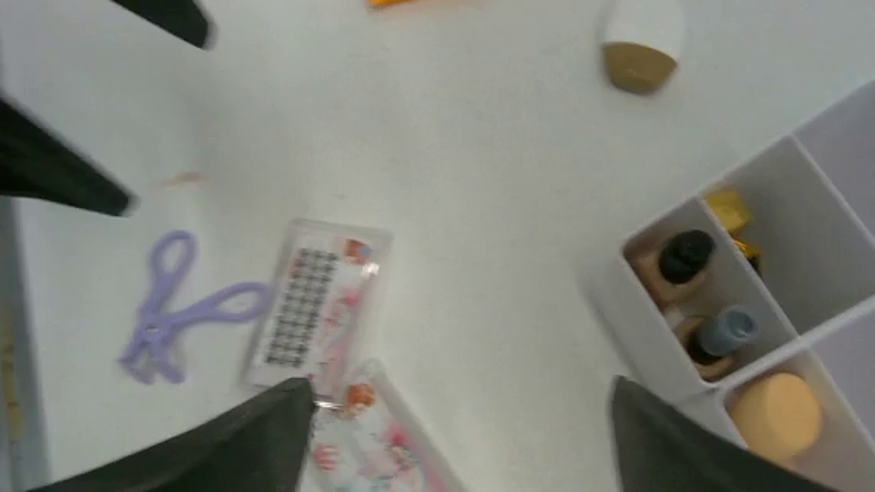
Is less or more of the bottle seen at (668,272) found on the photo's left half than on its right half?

Less.

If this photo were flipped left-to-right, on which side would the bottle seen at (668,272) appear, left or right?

Left.

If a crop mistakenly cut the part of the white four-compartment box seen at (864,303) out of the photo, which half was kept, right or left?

Left.

